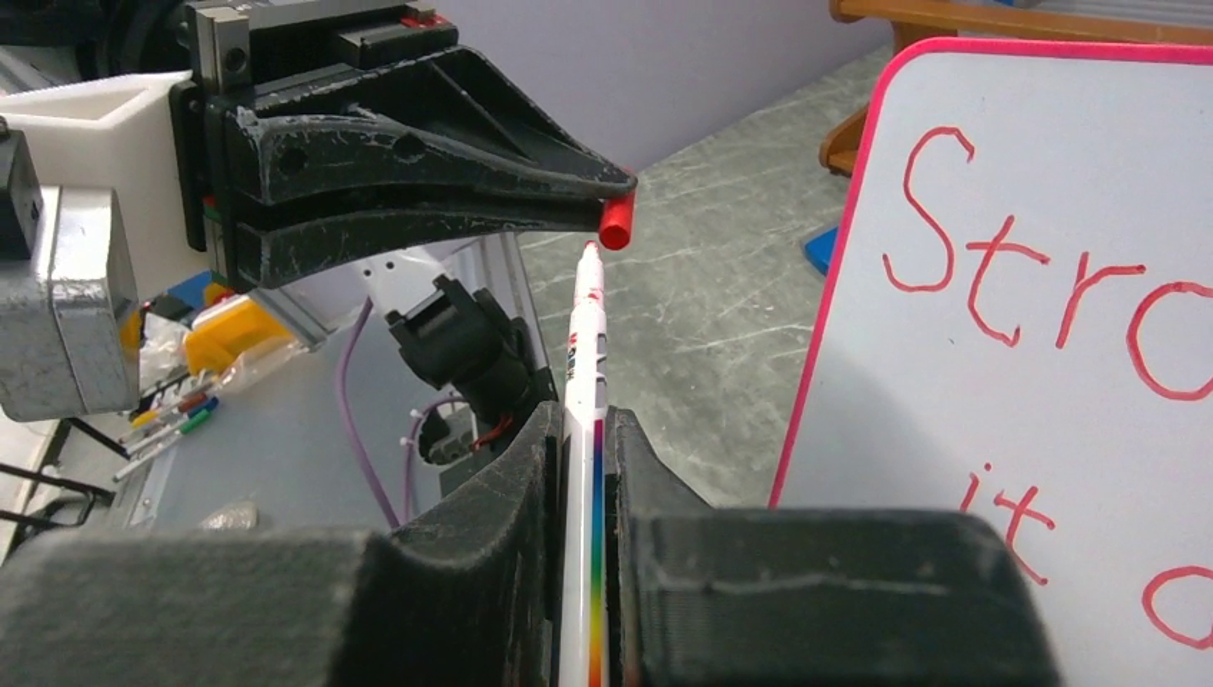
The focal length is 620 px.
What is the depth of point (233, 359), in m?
0.84
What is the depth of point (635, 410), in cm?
54.1
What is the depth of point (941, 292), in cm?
28.0
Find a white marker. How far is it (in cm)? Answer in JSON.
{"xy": [587, 344], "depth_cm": 15.7}
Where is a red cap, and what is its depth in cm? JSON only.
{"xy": [617, 223], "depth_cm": 20.7}
